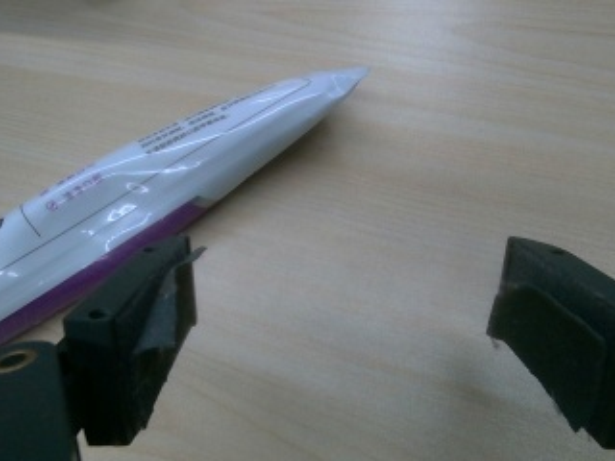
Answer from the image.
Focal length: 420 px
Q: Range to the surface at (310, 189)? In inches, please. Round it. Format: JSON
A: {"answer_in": 6}
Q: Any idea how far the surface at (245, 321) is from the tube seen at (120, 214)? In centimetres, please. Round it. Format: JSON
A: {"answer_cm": 5}
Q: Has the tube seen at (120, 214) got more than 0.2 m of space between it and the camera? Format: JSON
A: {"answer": false}
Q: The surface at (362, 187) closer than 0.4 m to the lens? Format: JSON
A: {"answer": true}
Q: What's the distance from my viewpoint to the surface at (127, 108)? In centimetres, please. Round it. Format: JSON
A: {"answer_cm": 19}
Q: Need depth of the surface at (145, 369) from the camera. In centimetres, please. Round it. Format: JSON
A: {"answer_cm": 7}
